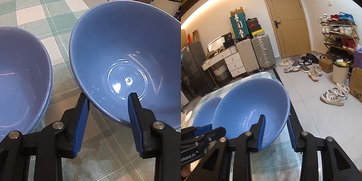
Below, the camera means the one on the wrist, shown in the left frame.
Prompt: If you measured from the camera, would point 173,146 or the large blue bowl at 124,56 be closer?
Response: Point 173,146

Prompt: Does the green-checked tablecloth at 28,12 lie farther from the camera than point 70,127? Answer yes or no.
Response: Yes

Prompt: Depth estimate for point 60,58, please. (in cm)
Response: 32.5 cm

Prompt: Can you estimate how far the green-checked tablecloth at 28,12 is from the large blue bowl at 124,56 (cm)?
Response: 36.2 cm

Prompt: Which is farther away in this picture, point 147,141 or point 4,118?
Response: Point 4,118

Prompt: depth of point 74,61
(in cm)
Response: 13.7 cm

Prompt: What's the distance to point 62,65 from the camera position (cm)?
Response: 31.7 cm

